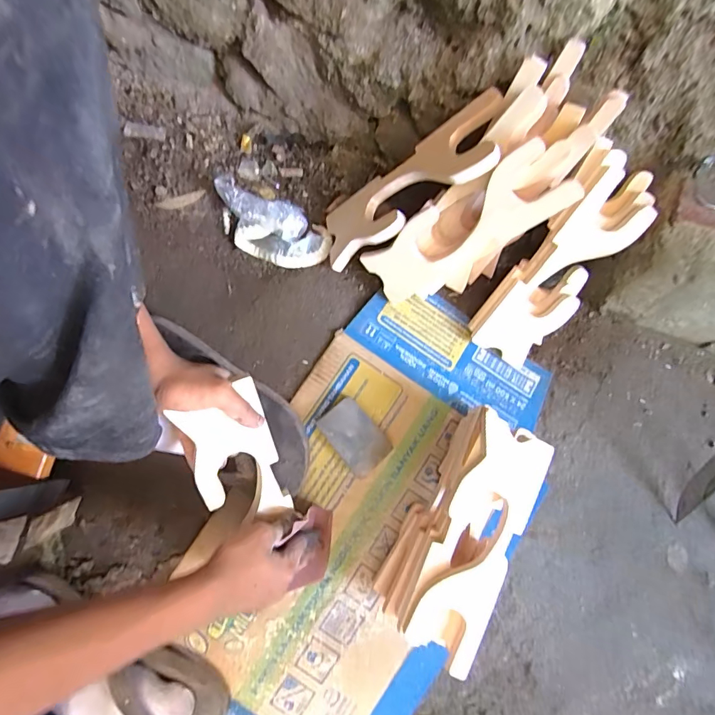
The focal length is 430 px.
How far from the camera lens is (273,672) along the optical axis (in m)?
0.475

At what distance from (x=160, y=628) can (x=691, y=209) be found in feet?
1.941

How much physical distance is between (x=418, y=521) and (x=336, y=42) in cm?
50.5

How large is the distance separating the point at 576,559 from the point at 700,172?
1.426 feet

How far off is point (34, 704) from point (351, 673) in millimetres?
323

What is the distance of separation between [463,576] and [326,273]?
0.363 m

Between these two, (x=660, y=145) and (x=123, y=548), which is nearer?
(x=660, y=145)

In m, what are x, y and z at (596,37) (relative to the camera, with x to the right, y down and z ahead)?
(0.223, -0.298, 0.398)

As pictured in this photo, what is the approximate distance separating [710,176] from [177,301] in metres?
0.578

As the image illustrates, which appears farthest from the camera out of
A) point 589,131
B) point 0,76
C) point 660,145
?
point 660,145

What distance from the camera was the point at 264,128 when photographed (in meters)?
0.545

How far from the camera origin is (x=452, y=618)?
395 millimetres

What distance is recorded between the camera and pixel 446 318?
536 millimetres

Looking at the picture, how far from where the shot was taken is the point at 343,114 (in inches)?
20.28

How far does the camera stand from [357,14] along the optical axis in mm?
404

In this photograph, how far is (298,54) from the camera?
465 mm

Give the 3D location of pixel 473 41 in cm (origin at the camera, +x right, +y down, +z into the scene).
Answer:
(10.9, -29.5, 39.9)

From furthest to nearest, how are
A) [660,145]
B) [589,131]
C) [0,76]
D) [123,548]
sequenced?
[123,548]
[660,145]
[589,131]
[0,76]

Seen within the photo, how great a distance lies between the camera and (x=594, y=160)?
43.2cm

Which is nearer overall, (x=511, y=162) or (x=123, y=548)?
(x=511, y=162)

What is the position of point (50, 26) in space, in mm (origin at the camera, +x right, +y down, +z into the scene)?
(-67, -73, 93)

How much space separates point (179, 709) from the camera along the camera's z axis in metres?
0.441

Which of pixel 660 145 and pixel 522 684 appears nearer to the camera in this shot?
pixel 660 145
